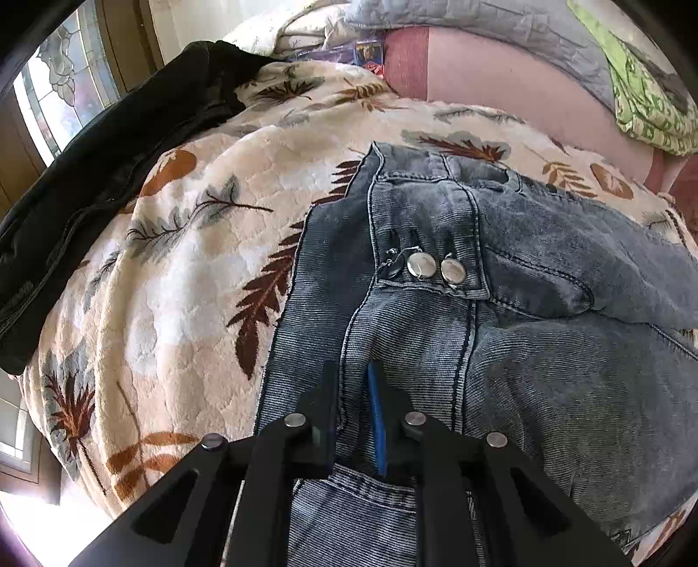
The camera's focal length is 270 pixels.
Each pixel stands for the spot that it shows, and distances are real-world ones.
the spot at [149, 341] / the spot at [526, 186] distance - 13.1 in
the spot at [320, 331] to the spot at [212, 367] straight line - 2.5 in
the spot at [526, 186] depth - 7.8 in
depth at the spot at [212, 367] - 5.1 in
